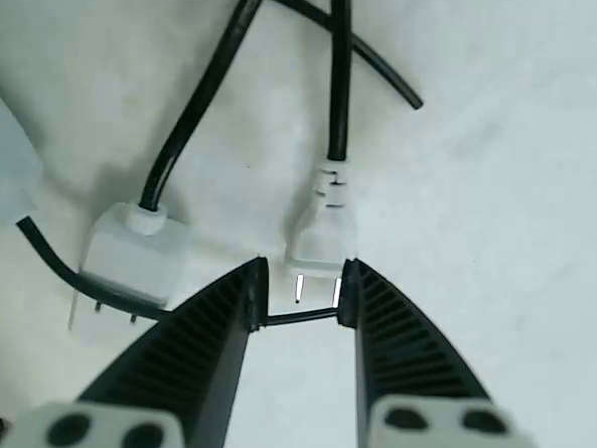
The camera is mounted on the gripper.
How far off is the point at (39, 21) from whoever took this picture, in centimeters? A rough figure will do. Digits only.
12

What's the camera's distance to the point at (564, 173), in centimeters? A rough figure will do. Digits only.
14

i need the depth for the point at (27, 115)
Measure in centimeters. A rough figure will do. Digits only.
14

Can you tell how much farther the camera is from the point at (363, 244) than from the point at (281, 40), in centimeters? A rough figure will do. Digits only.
3

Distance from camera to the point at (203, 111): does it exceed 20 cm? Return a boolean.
False

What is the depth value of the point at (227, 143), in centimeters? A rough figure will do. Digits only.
14

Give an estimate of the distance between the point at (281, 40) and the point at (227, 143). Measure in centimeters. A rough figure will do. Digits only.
3

